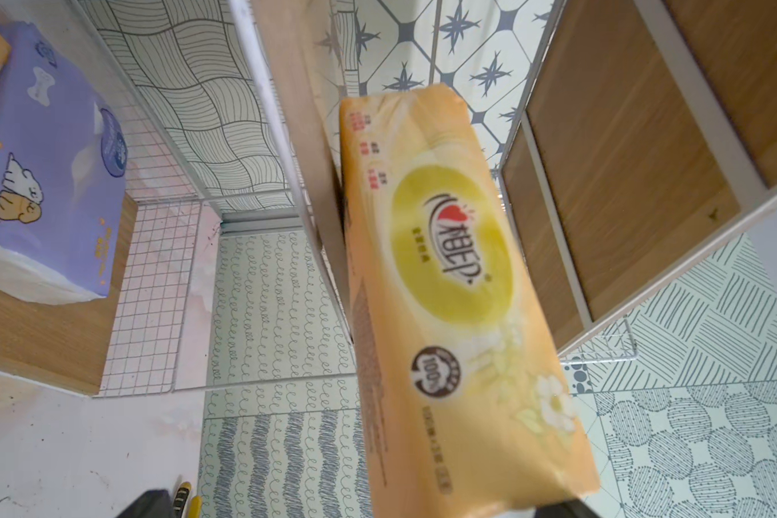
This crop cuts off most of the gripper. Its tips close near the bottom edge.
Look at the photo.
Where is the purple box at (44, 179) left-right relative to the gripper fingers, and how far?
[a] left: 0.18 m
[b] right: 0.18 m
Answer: [a]
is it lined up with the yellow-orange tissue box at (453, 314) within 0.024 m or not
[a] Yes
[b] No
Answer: [b]
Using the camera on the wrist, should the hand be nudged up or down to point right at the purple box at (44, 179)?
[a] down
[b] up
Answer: [b]
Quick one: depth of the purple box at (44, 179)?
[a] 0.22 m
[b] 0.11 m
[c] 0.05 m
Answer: [a]
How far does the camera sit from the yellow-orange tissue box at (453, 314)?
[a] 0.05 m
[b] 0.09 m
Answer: [b]
